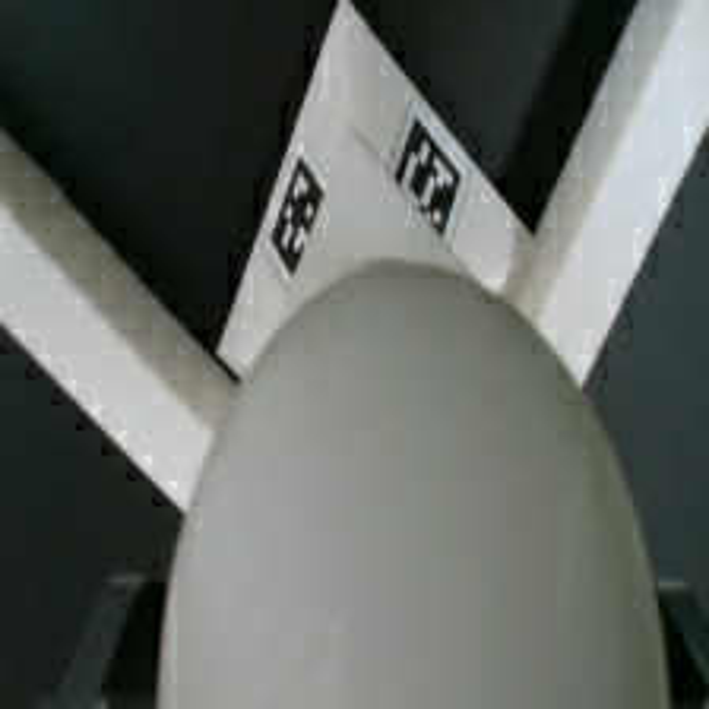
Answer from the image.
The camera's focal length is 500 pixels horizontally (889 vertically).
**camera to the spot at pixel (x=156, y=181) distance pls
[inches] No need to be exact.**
Roughly 7 in.

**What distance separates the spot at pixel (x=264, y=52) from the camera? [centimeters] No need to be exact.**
Roughly 18 cm.

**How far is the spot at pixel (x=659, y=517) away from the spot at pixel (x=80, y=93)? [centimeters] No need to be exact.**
Roughly 24 cm.

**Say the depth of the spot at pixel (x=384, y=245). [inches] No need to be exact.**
Roughly 5 in.

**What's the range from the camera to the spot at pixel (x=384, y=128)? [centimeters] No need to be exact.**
Roughly 17 cm.

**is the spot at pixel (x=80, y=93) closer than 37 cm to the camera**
Yes.

